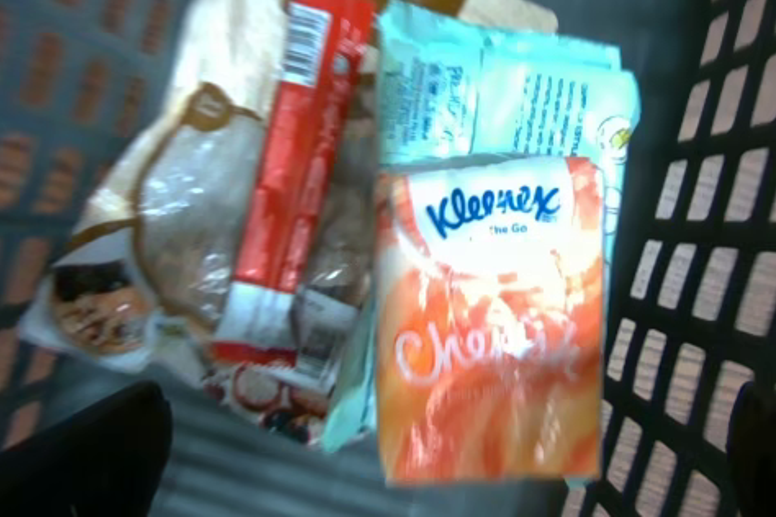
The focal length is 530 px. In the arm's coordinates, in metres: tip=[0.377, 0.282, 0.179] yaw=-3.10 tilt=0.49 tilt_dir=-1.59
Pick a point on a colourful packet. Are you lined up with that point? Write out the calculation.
Colourful packet: at (491, 265)
Going straight down, the gripper lands at: (432, 377)
Offset right in the picture ≈ 0.013 m
Offset up in the picture ≈ 0.024 m
Picture right, in the arm's axes = (cos(yaw), sin(yaw)) = (cos(-3.10), sin(-3.10)) = (-0.999, -0.042)
Picture up, in the arm's axes = (-sin(yaw), cos(yaw)) = (0.042, -0.999)
Move = offset right × picture right + offset up × picture up = 0.013 × (-0.999, -0.042) + 0.024 × (0.042, -0.999) = (-0.012, -0.025) m
New position = tip + move = (0.377, 0.282) + (-0.012, -0.025) = (0.365, 0.257) m
Length of the move = √((-0.012)² + (-0.025)²) = 0.028 m
Lined up (within 0.02 m)? 0.028 ≥ 0.02, so no
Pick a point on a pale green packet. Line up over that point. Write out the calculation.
Pale green packet: at (488, 90)
Going straight down, the gripper lands at: (432, 377)
Offset right in the picture ≈ 0.014 m
Offset up in the picture ≈ 0.069 m
Picture right, in the arm's axes = (cos(yaw), sin(yaw)) = (cos(-3.10), sin(-3.10)) = (-0.999, -0.042)
Picture up, in the arm's axes = (-sin(yaw), cos(yaw)) = (0.042, -0.999)
Move = offset right × picture right + offset up × picture up = 0.014 × (-0.999, -0.042) + 0.069 × (0.042, -0.999) = (-0.011, -0.070) m
New position = tip + move = (0.377, 0.282) + (-0.011, -0.070) = (0.366, 0.212) m
Length of the move = √((-0.011)² + (-0.070)²) = 0.071 m
Already lined up (within 0.02 m)? 0.071 ≥ 0.02, so no
